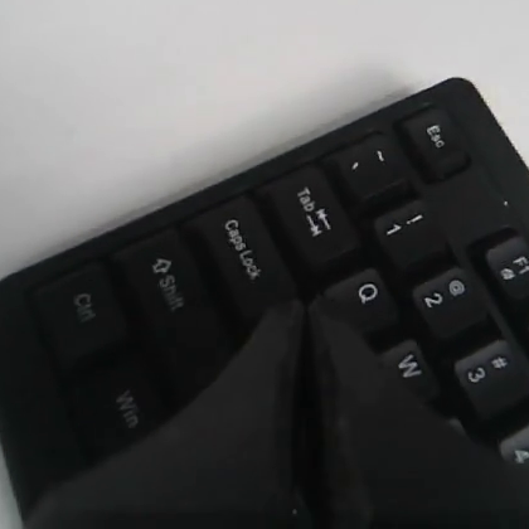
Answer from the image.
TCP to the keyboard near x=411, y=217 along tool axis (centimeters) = 4.1
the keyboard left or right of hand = right
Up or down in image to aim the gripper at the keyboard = up
